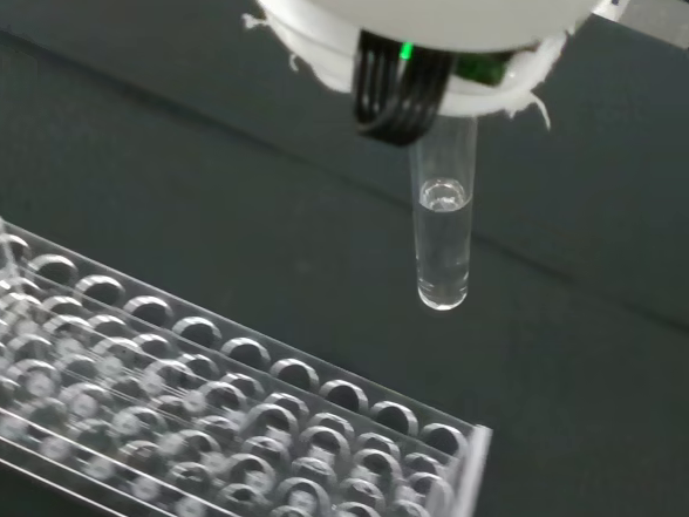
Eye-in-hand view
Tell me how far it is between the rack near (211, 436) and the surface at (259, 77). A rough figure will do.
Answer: 29 cm
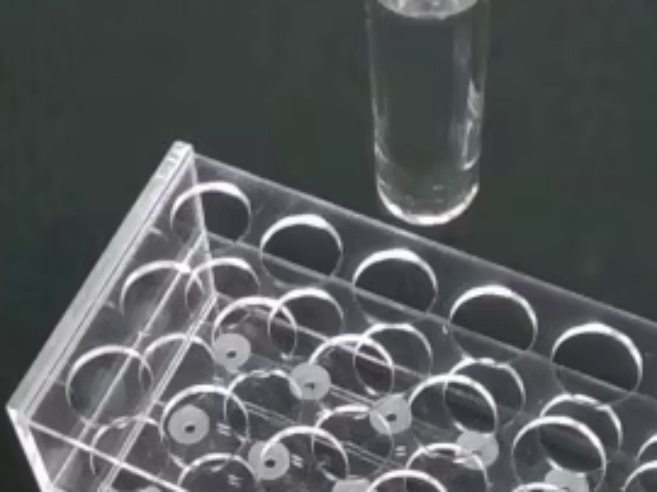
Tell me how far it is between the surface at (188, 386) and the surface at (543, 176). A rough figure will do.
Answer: 12 cm
